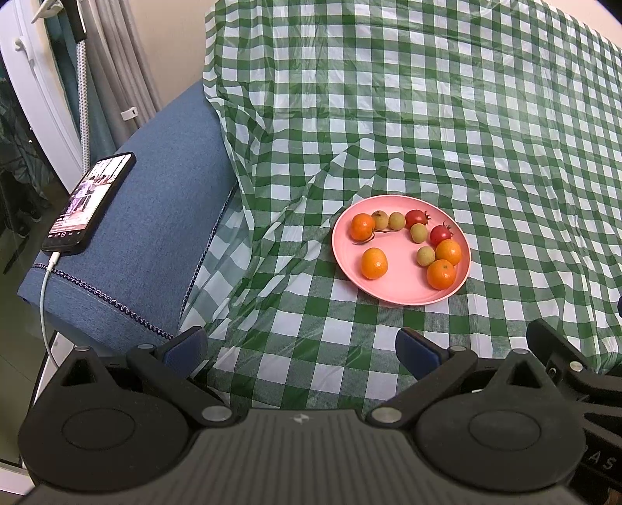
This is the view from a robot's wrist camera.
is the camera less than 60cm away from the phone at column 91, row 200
yes
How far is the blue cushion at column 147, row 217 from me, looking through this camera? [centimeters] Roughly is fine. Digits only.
28
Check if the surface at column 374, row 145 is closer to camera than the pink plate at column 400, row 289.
no
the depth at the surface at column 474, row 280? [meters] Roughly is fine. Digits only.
0.35
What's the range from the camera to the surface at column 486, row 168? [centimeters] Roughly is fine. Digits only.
49
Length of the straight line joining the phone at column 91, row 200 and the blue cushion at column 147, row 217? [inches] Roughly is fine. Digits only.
3
